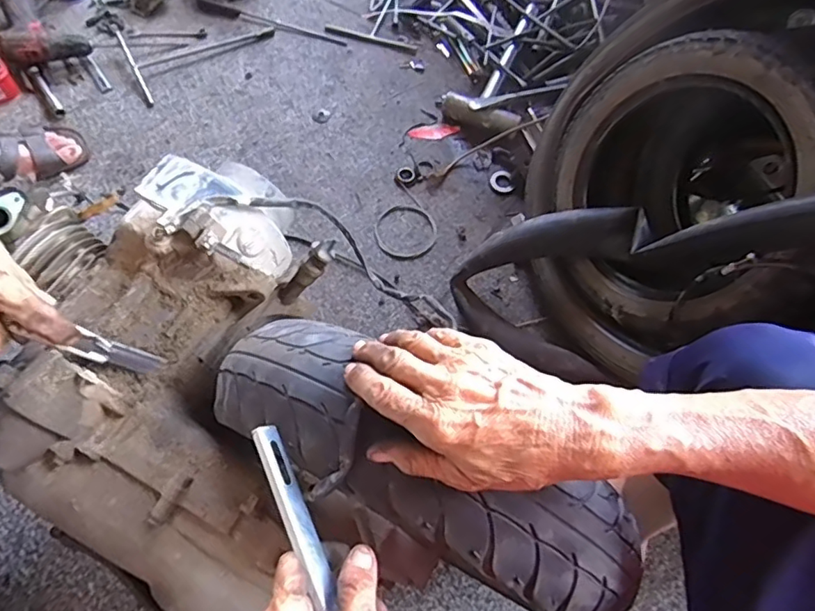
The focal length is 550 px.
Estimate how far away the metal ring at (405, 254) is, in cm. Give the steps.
Opposite edges: (373, 233), (438, 233)
Real size ≈ 10.6 cm
Size in pixels = 438 − 373 = 65 px
Distance = focal length × real size ÷ size in pixels = 550 × 10.6 ÷ 65 = 89.7 cm
